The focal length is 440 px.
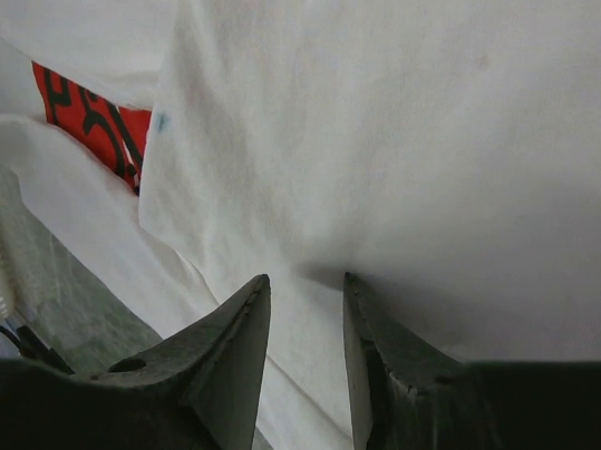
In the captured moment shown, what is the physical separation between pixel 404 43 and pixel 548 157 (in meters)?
0.044

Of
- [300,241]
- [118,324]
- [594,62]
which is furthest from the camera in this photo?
[118,324]

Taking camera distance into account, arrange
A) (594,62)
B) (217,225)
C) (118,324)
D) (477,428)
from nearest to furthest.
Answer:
(477,428), (594,62), (217,225), (118,324)

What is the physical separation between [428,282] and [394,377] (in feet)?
0.236

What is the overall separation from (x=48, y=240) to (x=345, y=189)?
329 millimetres

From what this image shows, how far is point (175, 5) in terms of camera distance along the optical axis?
0.155 meters

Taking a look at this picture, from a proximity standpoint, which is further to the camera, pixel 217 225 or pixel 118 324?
pixel 118 324

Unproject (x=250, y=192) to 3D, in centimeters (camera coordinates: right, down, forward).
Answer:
(-1.9, -1.2, 16.6)

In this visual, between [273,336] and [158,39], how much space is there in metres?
0.132

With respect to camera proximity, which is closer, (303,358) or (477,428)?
(477,428)

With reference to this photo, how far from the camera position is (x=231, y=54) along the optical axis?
0.147 m

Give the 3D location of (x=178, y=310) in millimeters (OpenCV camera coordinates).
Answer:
(-63, 45, 232)

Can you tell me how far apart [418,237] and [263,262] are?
7.2 centimetres

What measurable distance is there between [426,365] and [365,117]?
7.4cm

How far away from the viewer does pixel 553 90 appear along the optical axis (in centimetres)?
8.9

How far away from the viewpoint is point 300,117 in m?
0.139

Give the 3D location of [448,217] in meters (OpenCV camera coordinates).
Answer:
(0.040, -0.002, 0.117)

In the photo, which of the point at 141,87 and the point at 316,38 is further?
the point at 141,87

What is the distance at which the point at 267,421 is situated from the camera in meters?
0.225

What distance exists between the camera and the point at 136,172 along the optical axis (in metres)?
0.223

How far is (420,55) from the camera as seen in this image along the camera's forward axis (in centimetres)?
10.6

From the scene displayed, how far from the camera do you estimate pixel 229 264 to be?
0.188 meters

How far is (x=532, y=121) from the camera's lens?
0.094 meters
